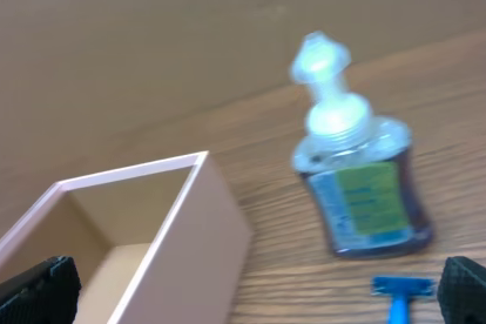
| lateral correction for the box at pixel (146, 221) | left |
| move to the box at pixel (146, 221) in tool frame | left by 11.5 cm; down by 17.3 cm; forward by 25.6 cm |
